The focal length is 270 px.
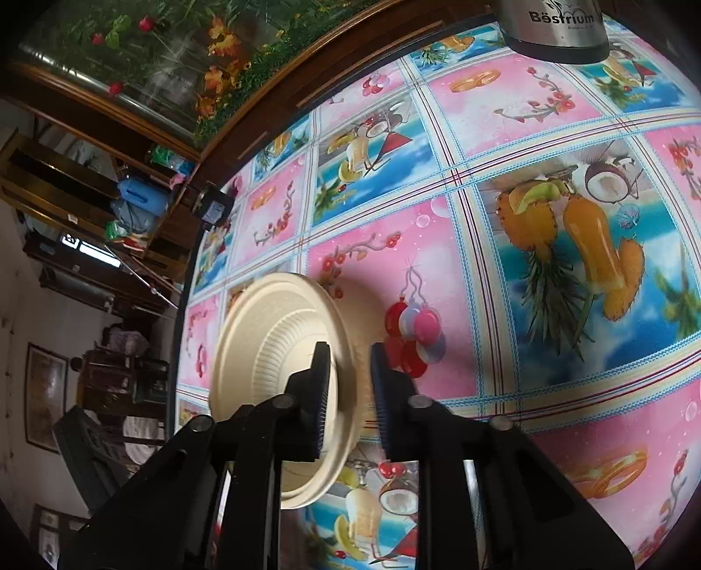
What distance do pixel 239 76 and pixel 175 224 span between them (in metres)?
0.883

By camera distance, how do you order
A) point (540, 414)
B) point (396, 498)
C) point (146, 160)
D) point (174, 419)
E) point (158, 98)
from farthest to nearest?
1. point (146, 160)
2. point (158, 98)
3. point (174, 419)
4. point (396, 498)
5. point (540, 414)

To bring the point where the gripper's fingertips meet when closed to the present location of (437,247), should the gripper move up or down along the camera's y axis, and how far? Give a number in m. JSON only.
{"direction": "up", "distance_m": 0.060}

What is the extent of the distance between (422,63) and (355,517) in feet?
1.362

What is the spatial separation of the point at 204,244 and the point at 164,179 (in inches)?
44.40

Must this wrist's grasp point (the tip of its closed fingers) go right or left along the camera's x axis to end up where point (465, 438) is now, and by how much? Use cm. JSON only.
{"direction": "right", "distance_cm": 3.4}

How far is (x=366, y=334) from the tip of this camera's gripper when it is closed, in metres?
0.037

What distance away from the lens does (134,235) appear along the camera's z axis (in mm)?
1370

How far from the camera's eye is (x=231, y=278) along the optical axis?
0.308m

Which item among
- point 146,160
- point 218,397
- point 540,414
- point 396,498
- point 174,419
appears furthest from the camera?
point 146,160

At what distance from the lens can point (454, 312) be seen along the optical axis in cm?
13.4

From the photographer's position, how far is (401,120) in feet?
0.685

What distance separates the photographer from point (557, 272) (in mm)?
103

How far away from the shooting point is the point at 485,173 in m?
0.144

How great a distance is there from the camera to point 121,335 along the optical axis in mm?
2413

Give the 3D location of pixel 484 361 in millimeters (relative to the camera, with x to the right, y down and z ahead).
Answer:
(66, 36, 115)

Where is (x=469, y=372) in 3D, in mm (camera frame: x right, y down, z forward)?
(60, 42, 118)

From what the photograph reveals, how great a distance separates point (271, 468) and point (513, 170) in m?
0.185

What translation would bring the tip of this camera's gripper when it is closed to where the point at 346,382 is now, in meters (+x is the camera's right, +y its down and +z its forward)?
(-0.001, 0.003, -0.023)

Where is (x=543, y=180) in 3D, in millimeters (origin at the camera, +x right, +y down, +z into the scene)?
(115, -62, 118)

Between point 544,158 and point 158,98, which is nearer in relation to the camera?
point 544,158

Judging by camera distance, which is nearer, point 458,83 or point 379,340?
point 379,340

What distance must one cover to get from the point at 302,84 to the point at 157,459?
3.615 ft

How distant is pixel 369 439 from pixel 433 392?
0.158 feet

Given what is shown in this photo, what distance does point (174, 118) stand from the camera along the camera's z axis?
89.3cm

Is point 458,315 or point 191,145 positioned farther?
point 191,145

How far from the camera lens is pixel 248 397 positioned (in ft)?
0.602
